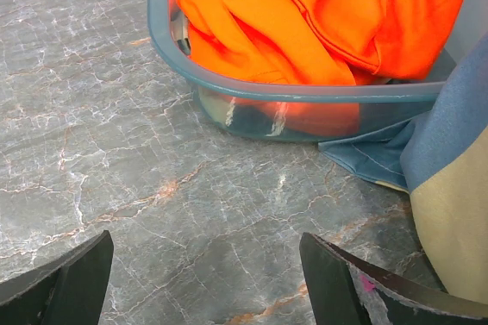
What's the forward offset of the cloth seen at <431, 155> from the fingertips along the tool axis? About 5cm.
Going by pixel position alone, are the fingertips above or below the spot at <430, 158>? Below.
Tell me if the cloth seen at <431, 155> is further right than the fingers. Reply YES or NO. YES
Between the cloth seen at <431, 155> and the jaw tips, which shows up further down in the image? The jaw tips.
